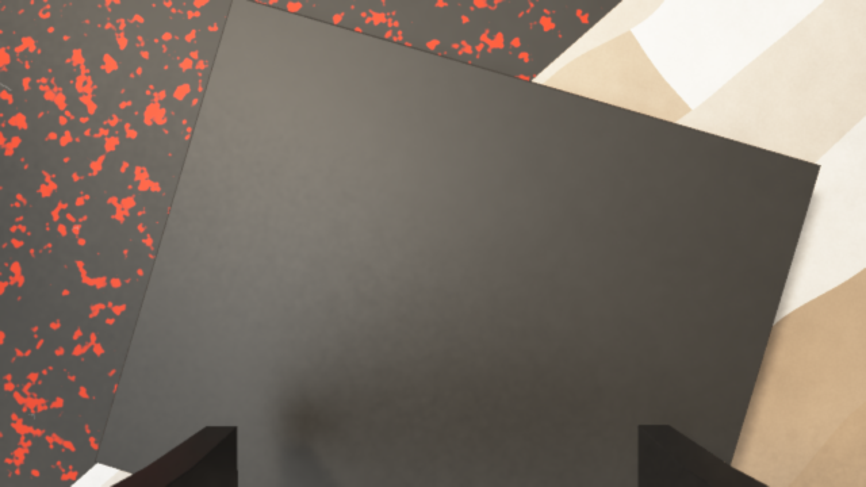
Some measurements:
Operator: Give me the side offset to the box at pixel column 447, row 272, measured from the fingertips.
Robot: Right 0.3 centimeters
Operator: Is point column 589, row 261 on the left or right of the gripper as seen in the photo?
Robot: Right
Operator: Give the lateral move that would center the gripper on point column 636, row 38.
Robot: Right 6.6 centimeters
